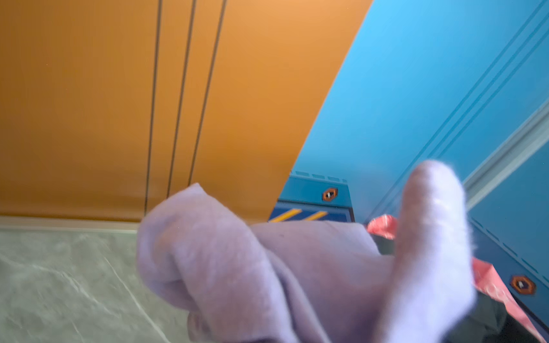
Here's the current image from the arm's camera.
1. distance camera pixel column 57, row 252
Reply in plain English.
Pixel column 57, row 252 is at a depth of 0.317 m.
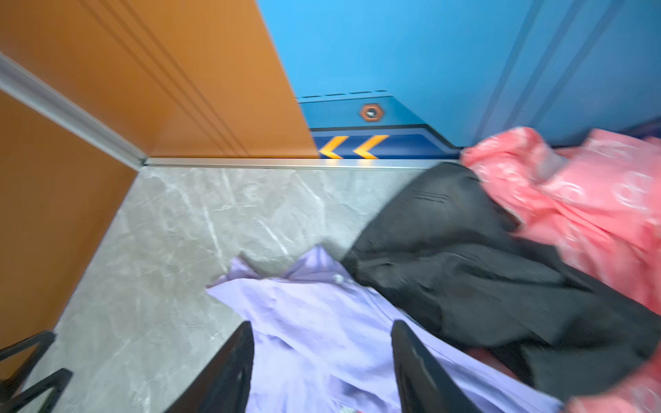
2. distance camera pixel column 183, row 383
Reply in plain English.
Pixel column 183, row 383 is at a depth of 0.419 m.
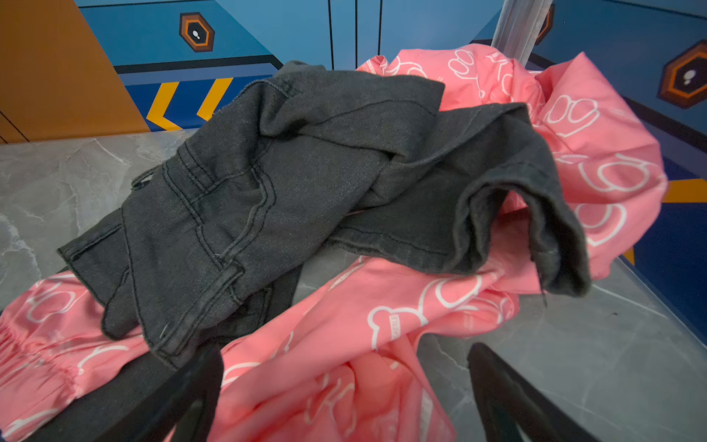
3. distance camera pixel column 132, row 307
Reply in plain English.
Pixel column 132, row 307 is at a depth of 0.159 m.
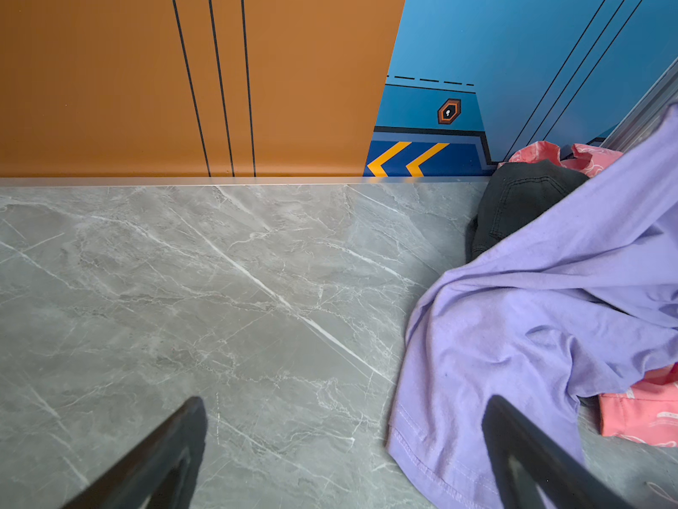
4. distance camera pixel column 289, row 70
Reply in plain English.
Pixel column 289, row 70 is at a depth of 0.395 m.
